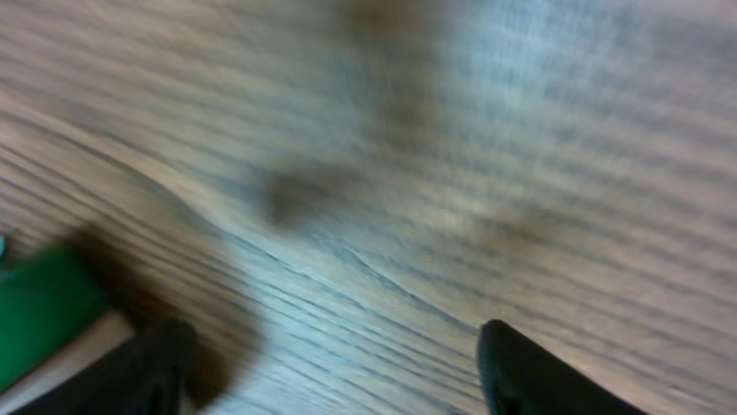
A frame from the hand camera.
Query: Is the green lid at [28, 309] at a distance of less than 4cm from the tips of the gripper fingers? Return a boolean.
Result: false
